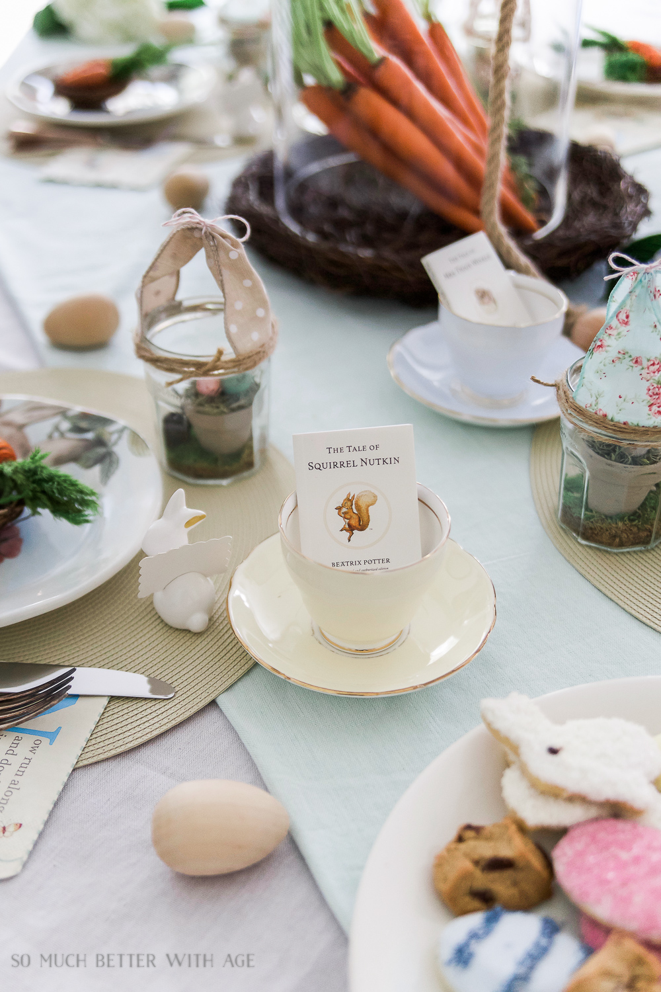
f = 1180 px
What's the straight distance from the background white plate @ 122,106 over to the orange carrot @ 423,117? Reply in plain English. A string stretched from the background white plate @ 122,106 to the orange carrot @ 423,117 would measure 17.3 inches.
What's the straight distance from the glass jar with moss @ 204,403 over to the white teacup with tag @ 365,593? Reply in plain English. A string stretched from the glass jar with moss @ 204,403 to the white teacup with tag @ 365,593 would measure 7.9 inches.
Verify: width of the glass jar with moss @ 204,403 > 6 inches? No.
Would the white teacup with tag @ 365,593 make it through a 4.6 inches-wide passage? Yes.
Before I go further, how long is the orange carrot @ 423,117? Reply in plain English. The estimate for the length of the orange carrot @ 423,117 is 8.3 inches.
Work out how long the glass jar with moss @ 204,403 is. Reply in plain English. The real-world length of the glass jar with moss @ 204,403 comes to approximately 4.5 inches.
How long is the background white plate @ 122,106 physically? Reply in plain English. The overall length of the background white plate @ 122,106 works out to 8.0 inches.
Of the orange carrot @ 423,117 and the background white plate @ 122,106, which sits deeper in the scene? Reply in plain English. Of the orange carrot @ 423,117 and the background white plate @ 122,106, the more distant from the viewpoint is the background white plate.
